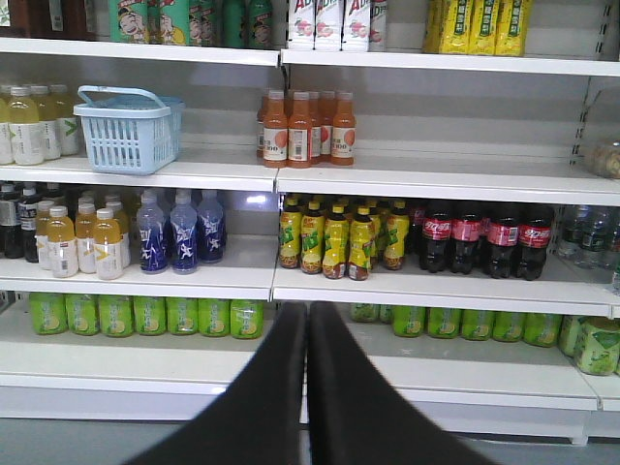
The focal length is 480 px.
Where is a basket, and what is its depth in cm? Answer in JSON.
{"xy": [132, 128], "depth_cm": 109.2}
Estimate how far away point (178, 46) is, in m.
1.064
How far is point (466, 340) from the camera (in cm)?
151.3
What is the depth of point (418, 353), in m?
1.439
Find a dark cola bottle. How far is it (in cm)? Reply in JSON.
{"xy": [438, 218], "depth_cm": 133.8}
